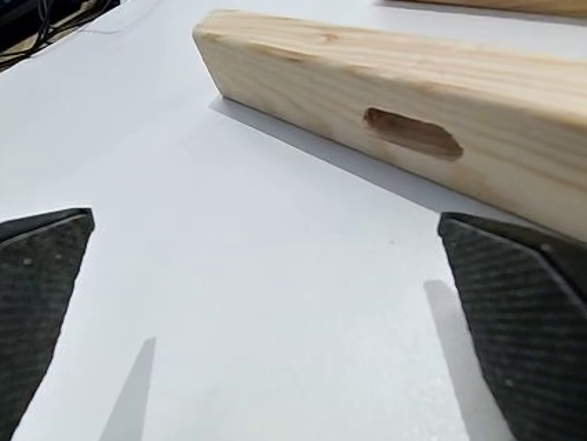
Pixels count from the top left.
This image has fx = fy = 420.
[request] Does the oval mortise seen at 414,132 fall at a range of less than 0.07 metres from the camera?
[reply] No
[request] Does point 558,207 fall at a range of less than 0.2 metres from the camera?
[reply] Yes
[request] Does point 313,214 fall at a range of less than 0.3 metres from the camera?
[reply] Yes
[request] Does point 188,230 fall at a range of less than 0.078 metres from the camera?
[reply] No
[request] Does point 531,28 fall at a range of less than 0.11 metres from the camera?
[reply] No
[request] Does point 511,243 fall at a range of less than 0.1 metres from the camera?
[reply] Yes
